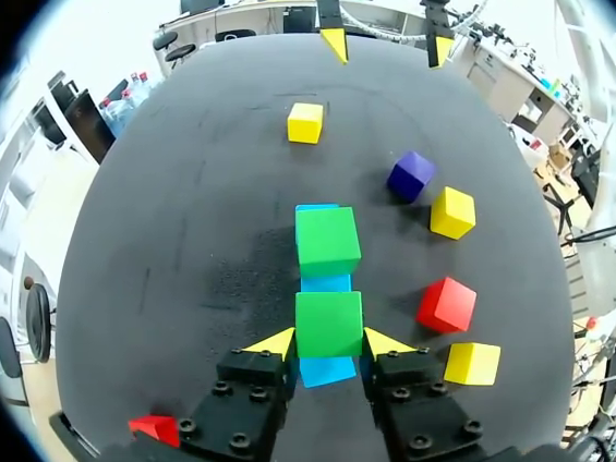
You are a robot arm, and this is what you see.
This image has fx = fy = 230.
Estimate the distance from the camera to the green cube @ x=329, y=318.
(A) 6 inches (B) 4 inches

(B) 4 inches

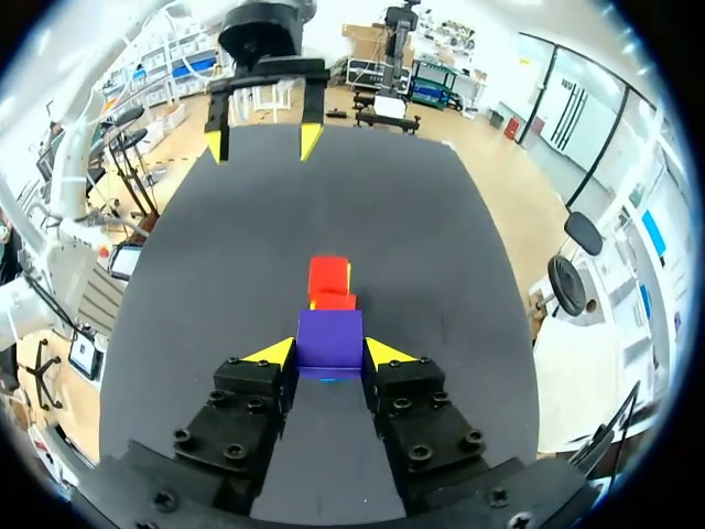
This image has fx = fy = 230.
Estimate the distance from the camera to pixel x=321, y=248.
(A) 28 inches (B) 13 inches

(B) 13 inches

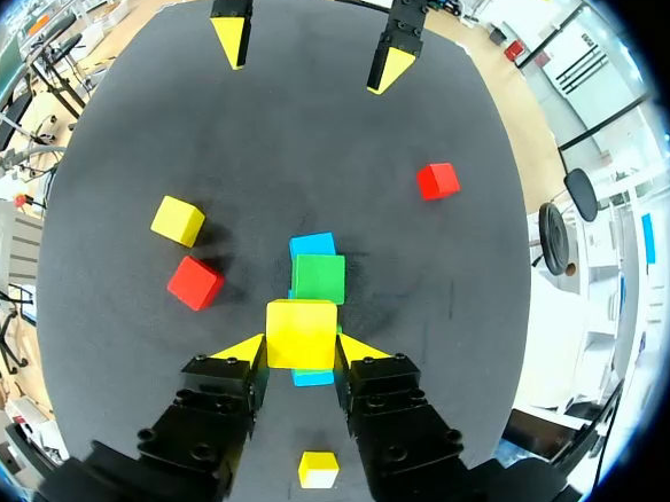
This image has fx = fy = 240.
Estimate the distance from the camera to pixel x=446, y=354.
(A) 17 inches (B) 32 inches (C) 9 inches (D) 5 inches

(C) 9 inches

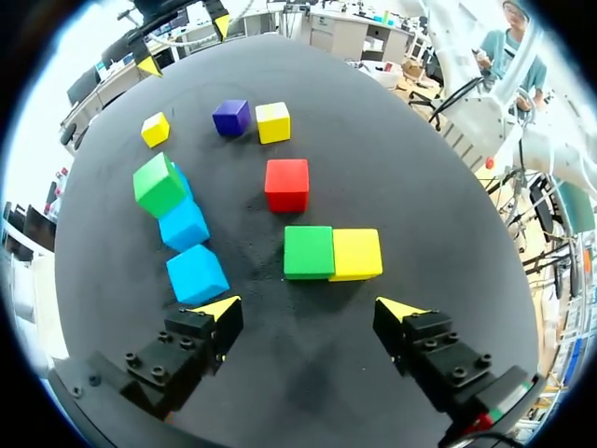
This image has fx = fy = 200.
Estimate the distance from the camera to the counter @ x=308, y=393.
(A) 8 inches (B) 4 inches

(B) 4 inches

